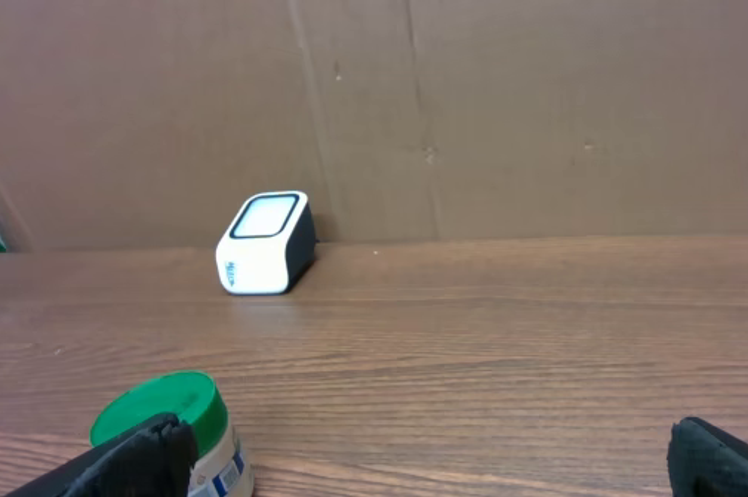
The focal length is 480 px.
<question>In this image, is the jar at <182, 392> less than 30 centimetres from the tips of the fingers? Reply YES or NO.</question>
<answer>YES</answer>
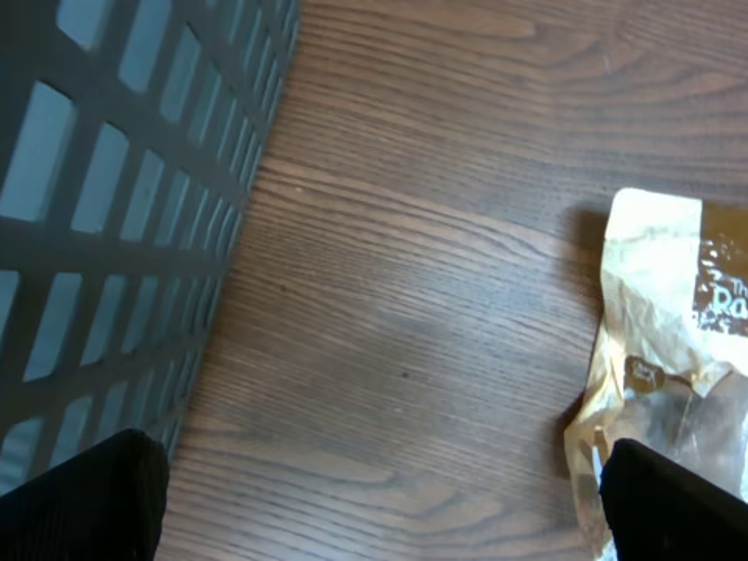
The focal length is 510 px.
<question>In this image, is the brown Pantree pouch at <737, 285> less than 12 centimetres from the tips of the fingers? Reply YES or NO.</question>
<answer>NO</answer>
